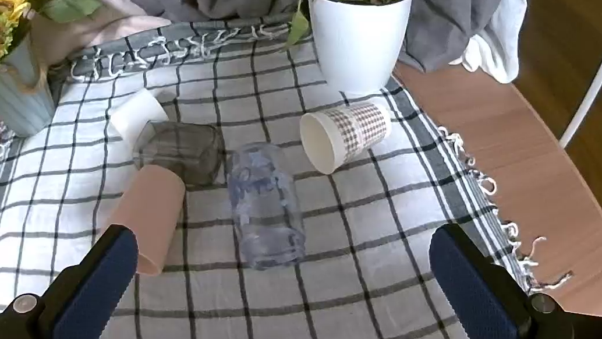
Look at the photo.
If the sunflower vase gets towed away from the middle of the image, which side goes last, left or right? Answer: right
Scanning the photo from the right edge inward, does the white cup at column 138, row 114 show up later than the sunflower vase? Answer: no
